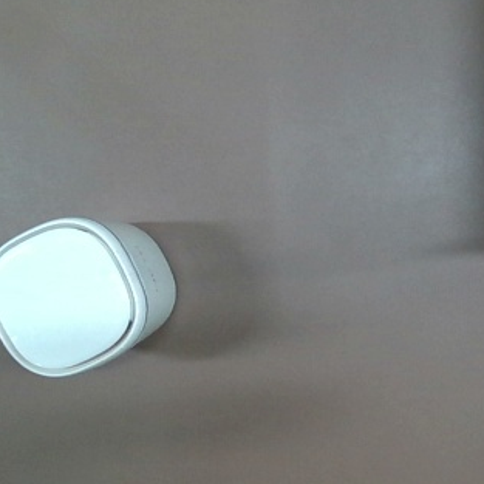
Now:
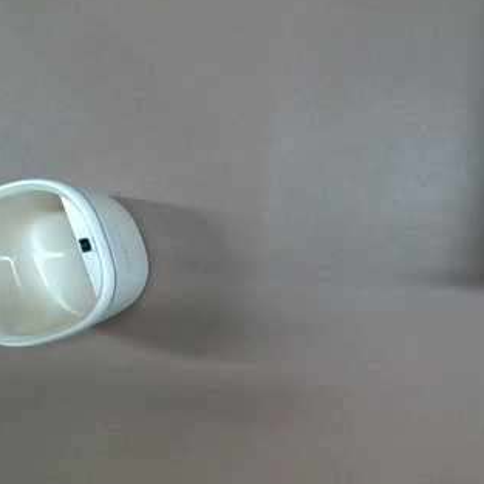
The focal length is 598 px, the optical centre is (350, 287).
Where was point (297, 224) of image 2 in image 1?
[307, 220]
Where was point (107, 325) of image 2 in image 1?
[146, 345]
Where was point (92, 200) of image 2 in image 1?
[114, 230]
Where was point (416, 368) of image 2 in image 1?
[443, 339]
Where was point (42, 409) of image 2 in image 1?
[98, 431]
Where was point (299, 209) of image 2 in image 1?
[306, 205]
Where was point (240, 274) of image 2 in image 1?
[261, 276]
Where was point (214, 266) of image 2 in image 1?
[235, 273]
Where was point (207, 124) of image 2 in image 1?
[206, 139]
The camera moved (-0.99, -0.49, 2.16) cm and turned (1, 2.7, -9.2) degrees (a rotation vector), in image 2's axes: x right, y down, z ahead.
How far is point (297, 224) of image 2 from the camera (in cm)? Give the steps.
Same point in image 1: (307, 220)
Lens distortion: small
Without the rotation = (307, 220) rotated by (-1, -2.7, 9.2) degrees = (289, 222)
Shift in x = 289 − 297 = -8 px, too small to triangulate
Depth ≈ 60.5 cm
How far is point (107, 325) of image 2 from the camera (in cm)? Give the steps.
Same point in image 1: (146, 345)
Lens distortion: small
Without the rotation = (146, 345) rotated by (-1, -2.7, 9.2) degrees = (106, 320)
Shift in y = 320 − 325 = -5 px, too small to triangulate
Depth ≈ 61.2 cm
